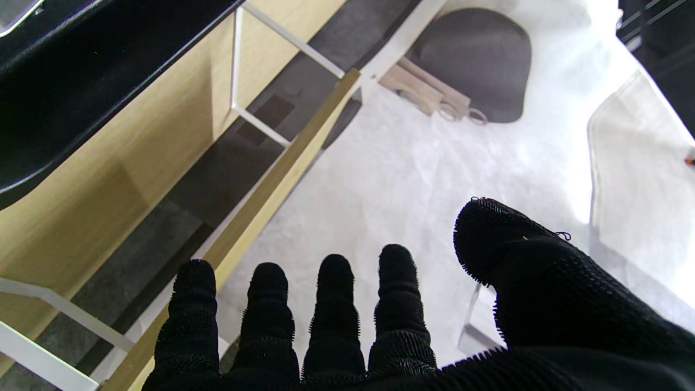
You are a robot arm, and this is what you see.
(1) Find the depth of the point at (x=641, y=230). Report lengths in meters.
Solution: 0.670 meters.
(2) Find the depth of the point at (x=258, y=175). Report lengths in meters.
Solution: 0.511 meters.
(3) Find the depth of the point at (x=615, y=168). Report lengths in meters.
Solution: 0.738 meters.
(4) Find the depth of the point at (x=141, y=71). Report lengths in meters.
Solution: 0.197 meters.
